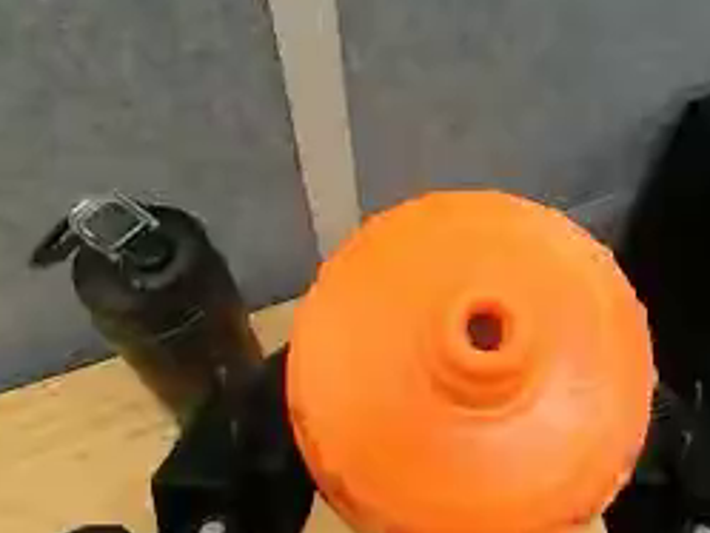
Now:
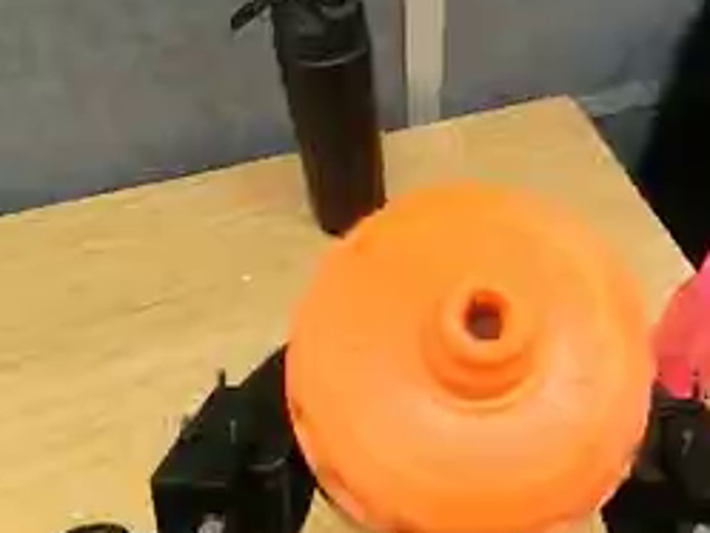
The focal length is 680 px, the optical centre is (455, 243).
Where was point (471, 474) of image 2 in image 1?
moved
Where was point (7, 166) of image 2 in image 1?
out of view
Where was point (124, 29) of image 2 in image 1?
out of view
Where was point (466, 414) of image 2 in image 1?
moved
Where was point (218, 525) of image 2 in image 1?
on the gripper
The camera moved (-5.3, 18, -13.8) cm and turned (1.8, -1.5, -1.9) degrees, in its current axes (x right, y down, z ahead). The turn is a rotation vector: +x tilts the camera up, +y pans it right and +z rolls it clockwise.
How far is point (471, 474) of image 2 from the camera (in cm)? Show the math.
In image 1: it moved, so can't triangulate
Estimated depth ≈ 10.7 cm
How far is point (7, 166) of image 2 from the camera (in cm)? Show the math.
In image 1: out of view, so can't triangulate
Estimated depth ≈ 63.4 cm
